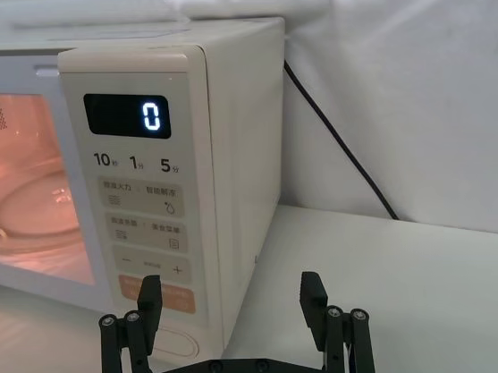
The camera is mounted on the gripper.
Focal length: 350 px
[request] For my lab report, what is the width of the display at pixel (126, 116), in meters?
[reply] 0.023 m
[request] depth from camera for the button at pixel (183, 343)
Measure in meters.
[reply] 0.261 m
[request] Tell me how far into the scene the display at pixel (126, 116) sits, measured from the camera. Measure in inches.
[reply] 7.6 in
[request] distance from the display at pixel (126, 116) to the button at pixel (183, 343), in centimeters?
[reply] 17.4 cm
